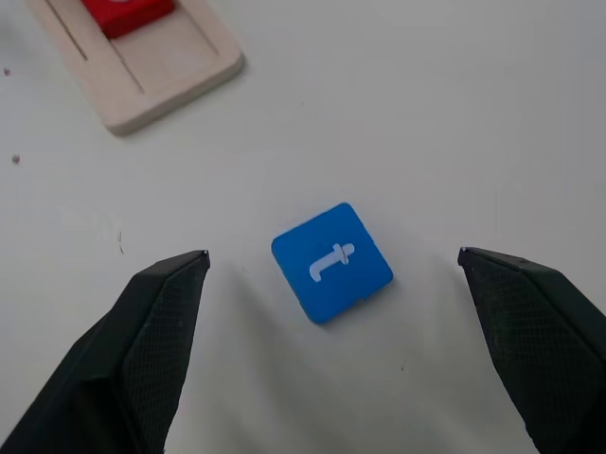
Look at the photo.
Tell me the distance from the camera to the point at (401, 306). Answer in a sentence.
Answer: It's 11.8 centimeters away.
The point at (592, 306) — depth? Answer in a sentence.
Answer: It's 6.6 centimeters away.
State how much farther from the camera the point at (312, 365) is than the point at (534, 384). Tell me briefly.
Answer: About 4.2 centimeters further away.
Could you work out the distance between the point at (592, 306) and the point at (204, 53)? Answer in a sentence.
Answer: It comes to 14.5 centimeters.
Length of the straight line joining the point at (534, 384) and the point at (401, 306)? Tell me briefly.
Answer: Around 5.0 centimeters.
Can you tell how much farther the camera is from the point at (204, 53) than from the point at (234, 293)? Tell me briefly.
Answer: Roughly 2.8 centimeters farther from the camera.
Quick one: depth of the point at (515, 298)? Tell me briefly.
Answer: Depth: 7.6 centimeters.
